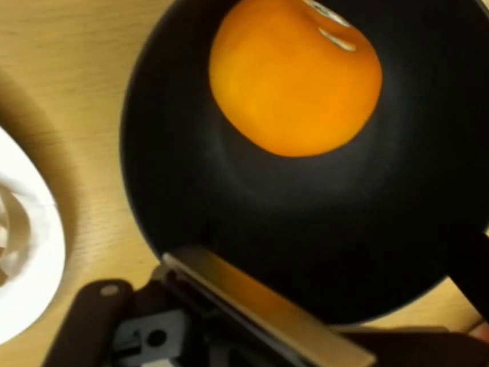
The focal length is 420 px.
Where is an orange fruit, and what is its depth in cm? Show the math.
Position in the image: (296, 77)
Opposite edges: (218, 29), (363, 124)
Apparent size = √((363 - 218)² + (124 - 29)²) = 173 px
Actual size ≈ 7.8 cm
Distance = focal length × actual size / apparent size = 420 × 7.8 / 173 = 18.9 cm
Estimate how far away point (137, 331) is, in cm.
10.4
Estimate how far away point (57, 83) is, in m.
0.221
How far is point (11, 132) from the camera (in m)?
0.232
